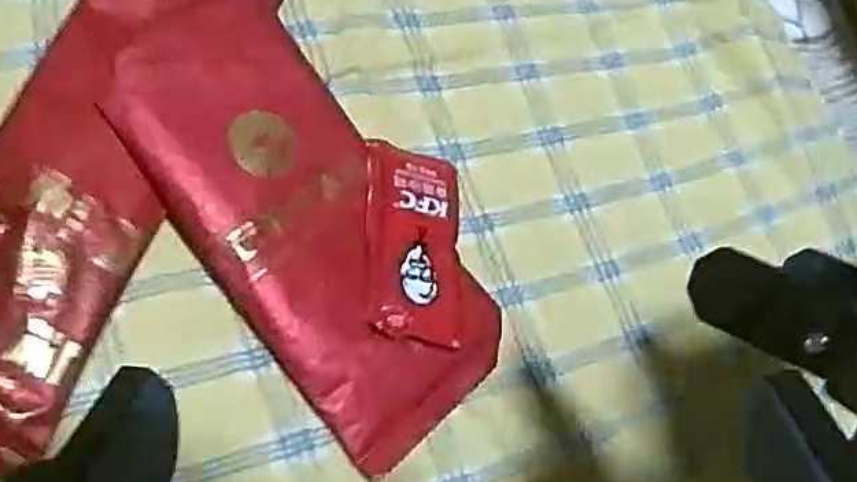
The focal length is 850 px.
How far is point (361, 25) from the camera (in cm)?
32.8
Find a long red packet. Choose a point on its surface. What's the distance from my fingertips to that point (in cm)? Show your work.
Where the fingertips would meet: pixel (458, 374), depth: about 13.1 cm
Long red packet: pixel (257, 164), depth: about 26.8 cm
Forward = object depth - fingertip depth = 26.8 - 13.1 = 13.7 cm
Right of the fingertips: about -6.5 cm
Down from the fingertips: about -3.1 cm
Total distance = sqrt(forward^2 + right^2 + down^2) = sqrt(13.7^2 + (-6.5)^2 + (-3.1)^2) = 15.5 cm
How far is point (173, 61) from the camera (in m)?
0.272
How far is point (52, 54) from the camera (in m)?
0.259
